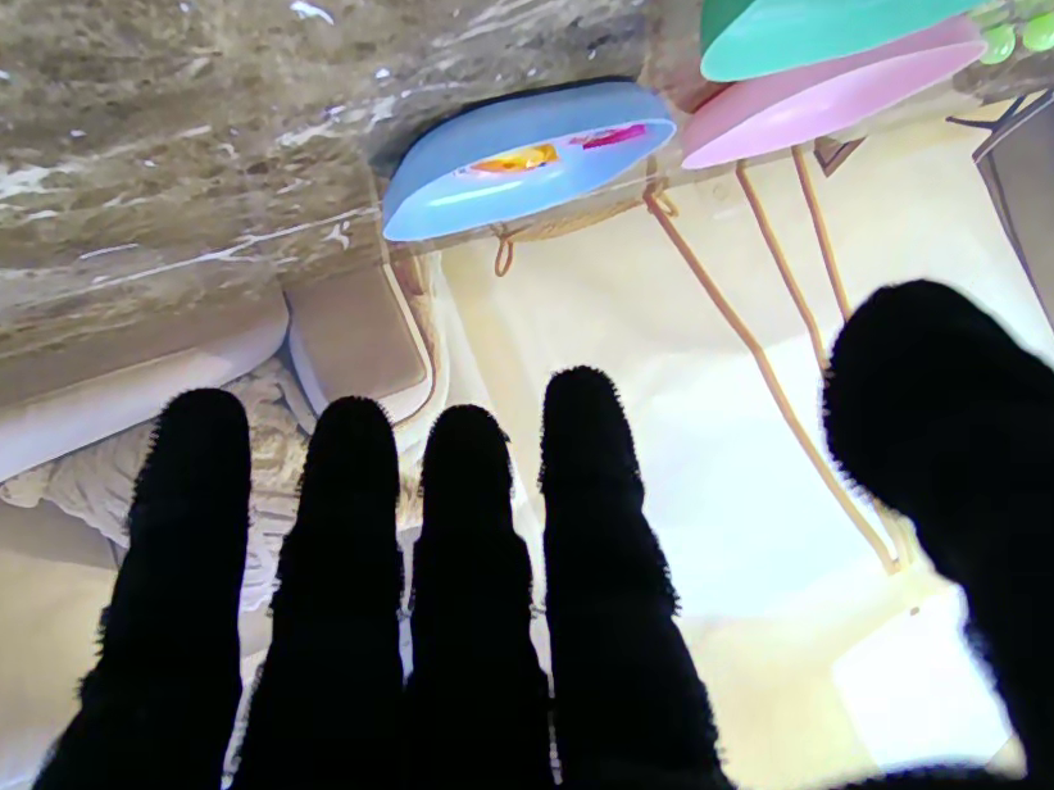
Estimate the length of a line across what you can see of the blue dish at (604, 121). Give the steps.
Physical size ≈ 12.2 cm
Opposite edges: (387, 190), (671, 119)
Size in the image = √((671 - 387)² + (190 - 119)²) = 293 px
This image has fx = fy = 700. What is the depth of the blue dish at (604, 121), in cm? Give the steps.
Distance = focal length × physical size / size in the image = 700 × 12.2 / 293 = 29.1 cm
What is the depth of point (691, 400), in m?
0.671
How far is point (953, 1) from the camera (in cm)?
25.1
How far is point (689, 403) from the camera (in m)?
0.670
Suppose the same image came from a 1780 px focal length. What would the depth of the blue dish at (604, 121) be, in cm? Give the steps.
Distance = focal length × physical size / size in the image = 1780 × 12.2 / 293 = 74.1 cm
